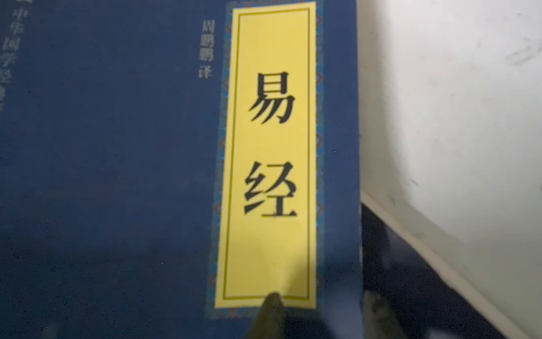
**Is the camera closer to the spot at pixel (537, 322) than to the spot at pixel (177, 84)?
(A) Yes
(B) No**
A

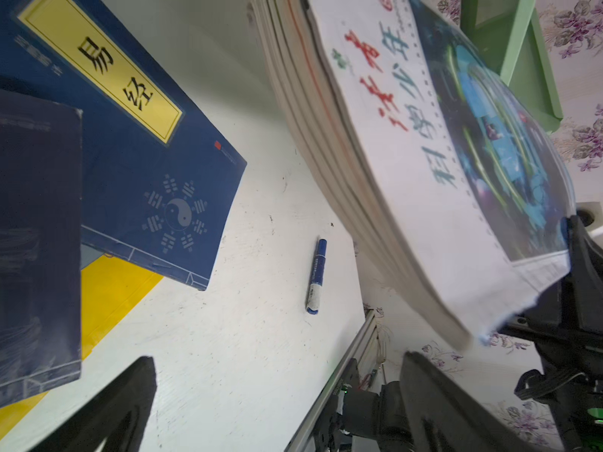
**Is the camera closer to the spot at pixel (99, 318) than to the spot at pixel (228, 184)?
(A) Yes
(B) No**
A

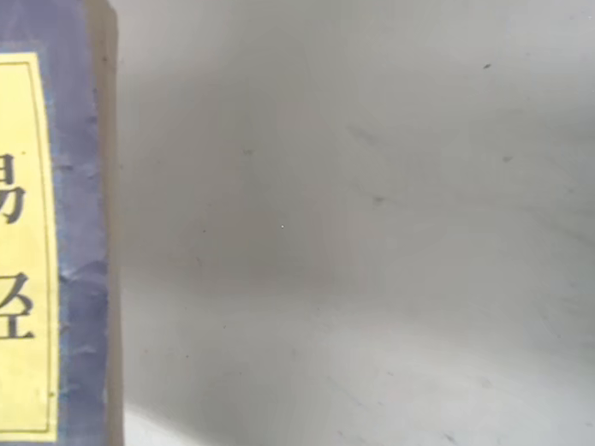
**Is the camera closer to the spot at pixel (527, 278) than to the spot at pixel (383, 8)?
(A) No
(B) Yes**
B

